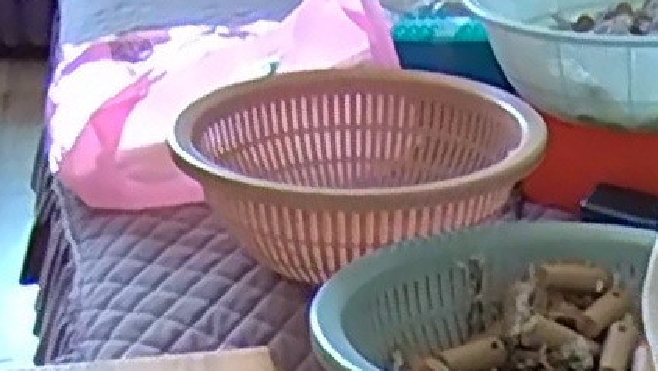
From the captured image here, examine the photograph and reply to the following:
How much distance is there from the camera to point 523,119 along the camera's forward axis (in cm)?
81.4

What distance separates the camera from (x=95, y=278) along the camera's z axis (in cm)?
88.7

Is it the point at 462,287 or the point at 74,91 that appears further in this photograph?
the point at 74,91

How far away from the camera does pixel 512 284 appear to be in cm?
74.1

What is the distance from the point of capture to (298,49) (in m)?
0.998

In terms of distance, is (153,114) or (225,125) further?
(153,114)

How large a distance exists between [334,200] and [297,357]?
0.135 m

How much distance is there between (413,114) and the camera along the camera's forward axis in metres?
0.944

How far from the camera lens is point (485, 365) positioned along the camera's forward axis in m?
0.694

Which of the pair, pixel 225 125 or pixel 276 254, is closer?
pixel 276 254

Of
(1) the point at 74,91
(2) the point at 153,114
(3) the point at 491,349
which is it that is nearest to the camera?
(3) the point at 491,349

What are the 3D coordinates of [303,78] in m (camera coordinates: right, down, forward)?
(-0.022, -0.092, 0.949)

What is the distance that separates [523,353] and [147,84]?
432 mm

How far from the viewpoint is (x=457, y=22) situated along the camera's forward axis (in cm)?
105.1

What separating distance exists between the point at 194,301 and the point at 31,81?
5.559 ft

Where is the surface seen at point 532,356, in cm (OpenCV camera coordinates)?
(12.7, 10.7, 68.7)

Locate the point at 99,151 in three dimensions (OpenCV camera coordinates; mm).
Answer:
(-201, -29, 968)

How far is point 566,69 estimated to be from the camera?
34.36 inches

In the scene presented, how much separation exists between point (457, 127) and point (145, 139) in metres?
0.281

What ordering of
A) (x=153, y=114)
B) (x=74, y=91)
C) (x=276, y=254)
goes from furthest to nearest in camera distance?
(x=74, y=91), (x=153, y=114), (x=276, y=254)

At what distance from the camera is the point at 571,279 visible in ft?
2.385

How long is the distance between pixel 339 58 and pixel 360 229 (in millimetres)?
377

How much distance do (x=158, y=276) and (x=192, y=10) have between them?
73.4 cm
